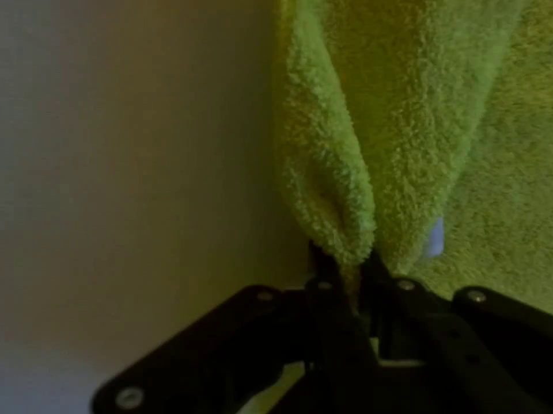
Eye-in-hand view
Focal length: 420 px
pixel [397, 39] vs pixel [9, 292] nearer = pixel [397, 39]
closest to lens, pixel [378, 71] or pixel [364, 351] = pixel [364, 351]
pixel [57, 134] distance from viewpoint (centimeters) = 16.1
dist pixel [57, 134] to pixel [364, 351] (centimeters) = 13.8
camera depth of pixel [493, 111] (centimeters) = 18.2
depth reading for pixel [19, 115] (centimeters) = 15.6
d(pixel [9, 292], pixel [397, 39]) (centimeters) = 18.6
